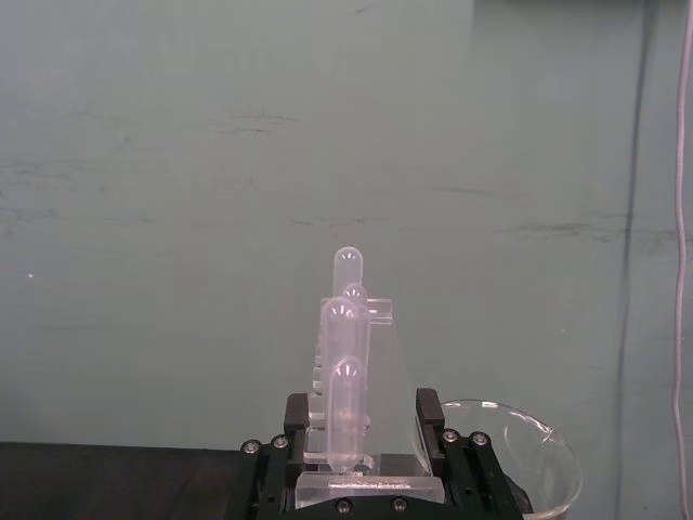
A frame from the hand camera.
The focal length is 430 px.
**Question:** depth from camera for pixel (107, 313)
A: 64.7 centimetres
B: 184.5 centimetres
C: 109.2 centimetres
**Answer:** A

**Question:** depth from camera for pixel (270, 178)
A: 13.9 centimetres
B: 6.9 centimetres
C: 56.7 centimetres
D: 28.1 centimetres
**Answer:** C

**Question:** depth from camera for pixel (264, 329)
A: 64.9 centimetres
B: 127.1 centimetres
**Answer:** A

